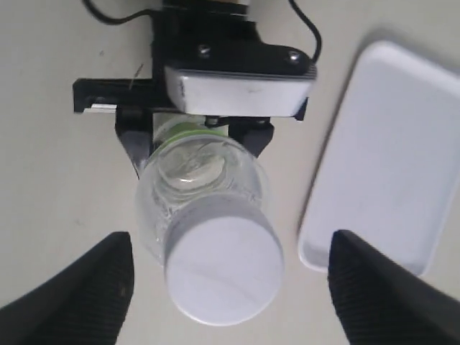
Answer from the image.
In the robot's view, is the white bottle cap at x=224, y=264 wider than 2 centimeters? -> Yep.
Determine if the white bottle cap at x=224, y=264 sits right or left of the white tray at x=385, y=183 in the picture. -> left
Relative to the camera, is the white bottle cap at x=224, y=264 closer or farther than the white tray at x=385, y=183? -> closer
